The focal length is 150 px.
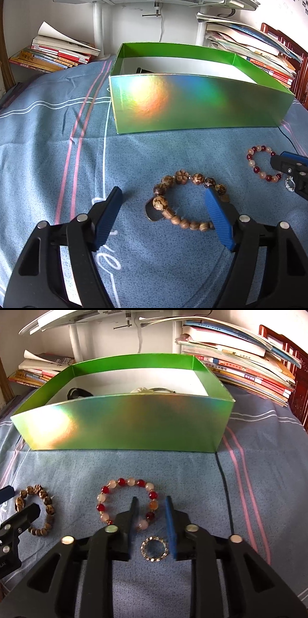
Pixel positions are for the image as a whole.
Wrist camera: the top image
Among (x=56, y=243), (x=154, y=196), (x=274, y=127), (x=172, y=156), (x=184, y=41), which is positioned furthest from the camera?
(x=184, y=41)

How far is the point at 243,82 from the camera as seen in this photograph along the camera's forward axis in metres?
0.13

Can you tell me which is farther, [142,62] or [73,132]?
[142,62]

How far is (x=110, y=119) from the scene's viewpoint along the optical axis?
0.625 feet

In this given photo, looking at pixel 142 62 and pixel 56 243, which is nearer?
pixel 56 243

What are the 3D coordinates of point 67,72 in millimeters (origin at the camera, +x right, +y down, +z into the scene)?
(-243, -220, 312)

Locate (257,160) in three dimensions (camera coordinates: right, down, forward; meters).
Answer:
(0.129, 0.009, 0.153)

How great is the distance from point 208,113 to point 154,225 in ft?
0.44

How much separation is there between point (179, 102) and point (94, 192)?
12.2 cm

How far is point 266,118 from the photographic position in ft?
0.59

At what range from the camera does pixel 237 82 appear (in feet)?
0.42

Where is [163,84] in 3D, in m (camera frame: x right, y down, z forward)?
(0.008, -0.064, 0.126)

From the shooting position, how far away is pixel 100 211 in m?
0.08

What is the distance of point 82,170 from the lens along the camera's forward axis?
0.459 ft

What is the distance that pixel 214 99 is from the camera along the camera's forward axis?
0.15 m

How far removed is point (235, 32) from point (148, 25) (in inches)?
12.35

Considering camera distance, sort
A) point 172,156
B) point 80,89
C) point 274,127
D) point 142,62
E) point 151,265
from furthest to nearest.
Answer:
point 142,62 > point 80,89 > point 274,127 > point 172,156 > point 151,265

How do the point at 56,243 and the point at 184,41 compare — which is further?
the point at 184,41

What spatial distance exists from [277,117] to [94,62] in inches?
17.73

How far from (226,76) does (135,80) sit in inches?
12.04

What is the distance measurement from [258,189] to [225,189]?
46 millimetres

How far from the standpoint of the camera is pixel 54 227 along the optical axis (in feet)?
0.21

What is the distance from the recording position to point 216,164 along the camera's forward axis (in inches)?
5.86
